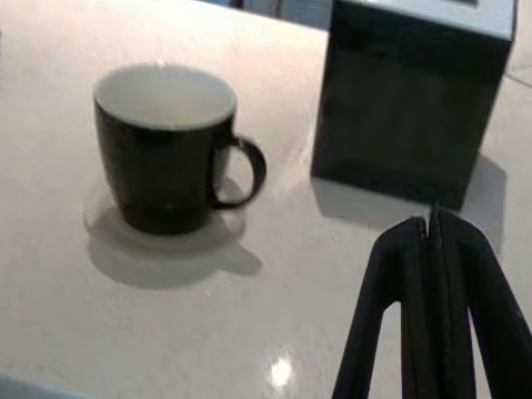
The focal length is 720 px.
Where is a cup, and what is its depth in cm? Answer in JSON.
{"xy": [168, 146], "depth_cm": 44.1}
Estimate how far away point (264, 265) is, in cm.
48.3
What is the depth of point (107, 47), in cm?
68.3
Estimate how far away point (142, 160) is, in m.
0.450
